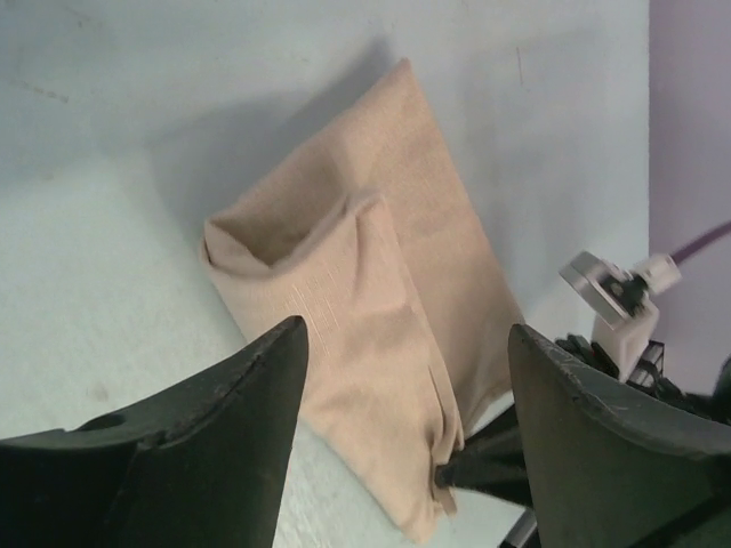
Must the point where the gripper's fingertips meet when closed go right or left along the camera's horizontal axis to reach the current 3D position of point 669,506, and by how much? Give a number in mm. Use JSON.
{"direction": "right", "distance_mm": 23}

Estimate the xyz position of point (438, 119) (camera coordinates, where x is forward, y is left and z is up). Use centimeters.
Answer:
(29.0, -4.4, 9.2)

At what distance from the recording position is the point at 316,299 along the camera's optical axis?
207 mm

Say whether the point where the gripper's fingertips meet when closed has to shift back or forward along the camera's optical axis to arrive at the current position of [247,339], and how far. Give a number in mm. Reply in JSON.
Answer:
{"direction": "forward", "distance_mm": 65}

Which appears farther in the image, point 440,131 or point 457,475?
point 457,475

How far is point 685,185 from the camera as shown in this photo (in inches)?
21.38

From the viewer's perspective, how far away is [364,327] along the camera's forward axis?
23.6 centimetres

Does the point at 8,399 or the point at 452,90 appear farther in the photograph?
the point at 452,90

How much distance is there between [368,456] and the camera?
0.886 feet

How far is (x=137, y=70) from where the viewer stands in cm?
18.5

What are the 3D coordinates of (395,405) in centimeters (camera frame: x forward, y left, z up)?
(27.5, -1.8, -7.4)

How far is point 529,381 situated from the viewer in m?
0.122

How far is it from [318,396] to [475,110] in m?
0.204

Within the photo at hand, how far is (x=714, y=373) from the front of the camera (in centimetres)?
62.5

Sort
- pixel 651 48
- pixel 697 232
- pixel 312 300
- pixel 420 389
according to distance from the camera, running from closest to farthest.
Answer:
pixel 312 300
pixel 420 389
pixel 651 48
pixel 697 232

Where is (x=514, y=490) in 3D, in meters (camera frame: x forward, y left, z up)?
(0.303, -0.095, -0.138)

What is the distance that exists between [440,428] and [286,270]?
17.6 centimetres

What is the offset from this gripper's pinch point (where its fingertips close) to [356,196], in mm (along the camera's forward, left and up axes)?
(58, 16, 51)

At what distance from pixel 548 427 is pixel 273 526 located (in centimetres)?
7.0

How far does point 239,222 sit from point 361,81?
0.326ft

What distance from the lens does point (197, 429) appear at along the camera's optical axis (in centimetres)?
7.7

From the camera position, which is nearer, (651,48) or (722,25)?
(722,25)

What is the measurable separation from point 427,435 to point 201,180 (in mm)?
204

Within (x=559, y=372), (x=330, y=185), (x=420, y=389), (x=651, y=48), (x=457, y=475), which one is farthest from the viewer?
(x=651, y=48)

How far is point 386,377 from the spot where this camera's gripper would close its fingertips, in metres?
0.116

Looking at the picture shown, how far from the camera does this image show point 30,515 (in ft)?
0.165

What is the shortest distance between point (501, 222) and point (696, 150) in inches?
13.37
